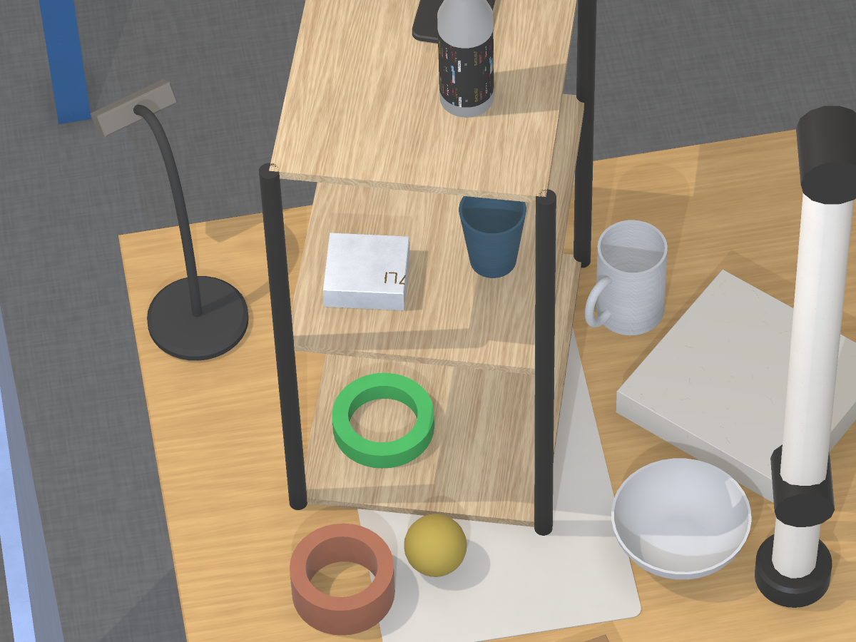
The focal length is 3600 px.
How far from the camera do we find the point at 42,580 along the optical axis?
13.567ft

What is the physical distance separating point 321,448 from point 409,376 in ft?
0.442

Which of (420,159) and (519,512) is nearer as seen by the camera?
(420,159)

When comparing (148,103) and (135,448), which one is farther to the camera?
(135,448)

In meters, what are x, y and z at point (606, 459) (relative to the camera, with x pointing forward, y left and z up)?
(3.924, -0.195, -0.151)

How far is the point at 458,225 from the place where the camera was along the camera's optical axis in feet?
12.328

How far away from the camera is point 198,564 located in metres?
3.853

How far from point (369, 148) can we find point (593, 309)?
22.63 inches

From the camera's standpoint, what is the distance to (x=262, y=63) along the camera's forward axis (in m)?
5.538

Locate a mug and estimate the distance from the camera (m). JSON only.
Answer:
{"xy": [629, 279], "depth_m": 3.945}

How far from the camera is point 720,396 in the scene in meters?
3.921

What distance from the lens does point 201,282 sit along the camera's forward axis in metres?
4.061

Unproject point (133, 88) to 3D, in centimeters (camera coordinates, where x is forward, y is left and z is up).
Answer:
(551.3, 45.0, 35.6)

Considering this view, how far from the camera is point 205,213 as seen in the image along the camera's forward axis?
536.1 centimetres

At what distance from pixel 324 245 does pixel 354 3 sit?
0.960 feet

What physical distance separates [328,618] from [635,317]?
0.514 metres

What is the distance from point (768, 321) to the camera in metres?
3.982
